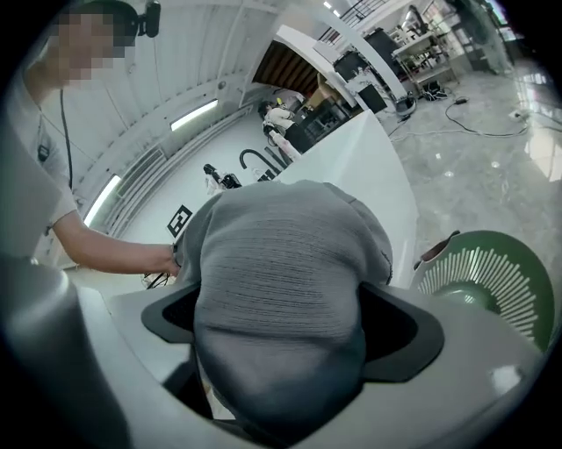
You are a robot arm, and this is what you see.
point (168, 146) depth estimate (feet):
7.3
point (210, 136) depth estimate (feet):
9.4
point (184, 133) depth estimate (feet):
7.8
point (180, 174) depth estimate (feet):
8.8
